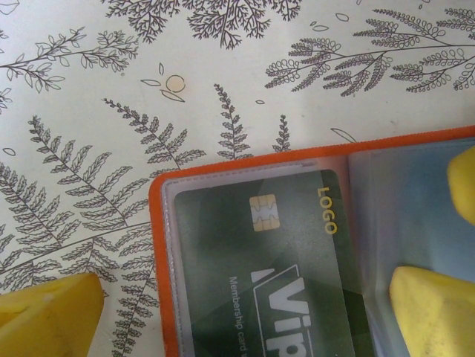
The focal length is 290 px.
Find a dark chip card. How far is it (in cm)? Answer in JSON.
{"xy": [271, 269], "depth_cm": 9.4}
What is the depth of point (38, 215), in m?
0.106
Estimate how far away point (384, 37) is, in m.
0.114
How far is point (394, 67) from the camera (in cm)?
11.3
